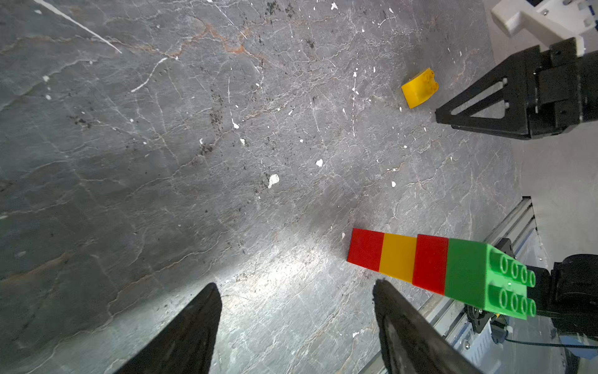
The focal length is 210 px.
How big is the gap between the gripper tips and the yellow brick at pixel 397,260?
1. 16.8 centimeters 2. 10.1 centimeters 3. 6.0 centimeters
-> 2
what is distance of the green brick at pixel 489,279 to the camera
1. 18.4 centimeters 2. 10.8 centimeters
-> 2
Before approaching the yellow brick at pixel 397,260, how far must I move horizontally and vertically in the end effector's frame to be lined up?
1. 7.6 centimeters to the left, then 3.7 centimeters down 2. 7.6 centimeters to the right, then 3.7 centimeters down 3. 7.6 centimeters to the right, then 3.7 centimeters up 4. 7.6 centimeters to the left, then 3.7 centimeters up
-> 2
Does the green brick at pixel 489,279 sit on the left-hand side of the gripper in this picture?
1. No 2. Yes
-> 1
